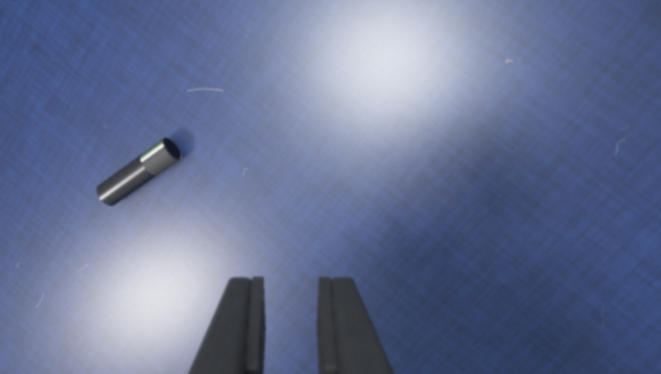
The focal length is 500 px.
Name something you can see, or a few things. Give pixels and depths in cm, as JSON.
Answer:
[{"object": "battery", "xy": [139, 171], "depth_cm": 25.8}]

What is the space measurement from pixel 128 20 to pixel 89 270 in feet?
0.482

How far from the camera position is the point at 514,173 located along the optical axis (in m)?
0.239

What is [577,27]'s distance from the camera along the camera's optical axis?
225mm

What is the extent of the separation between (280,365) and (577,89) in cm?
20.1

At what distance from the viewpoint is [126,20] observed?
26.1 cm

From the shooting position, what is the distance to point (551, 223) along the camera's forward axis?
23.9 cm

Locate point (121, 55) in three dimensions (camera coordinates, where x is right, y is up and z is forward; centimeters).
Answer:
(-11.5, 7.2, 26.5)

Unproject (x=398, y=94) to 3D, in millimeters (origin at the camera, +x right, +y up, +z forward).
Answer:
(32, 44, 242)

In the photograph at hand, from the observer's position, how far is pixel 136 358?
0.292 metres

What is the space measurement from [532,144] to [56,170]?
0.257 m

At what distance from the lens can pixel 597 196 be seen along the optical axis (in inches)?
9.22

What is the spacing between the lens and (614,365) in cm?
24.4

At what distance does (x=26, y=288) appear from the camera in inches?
11.78
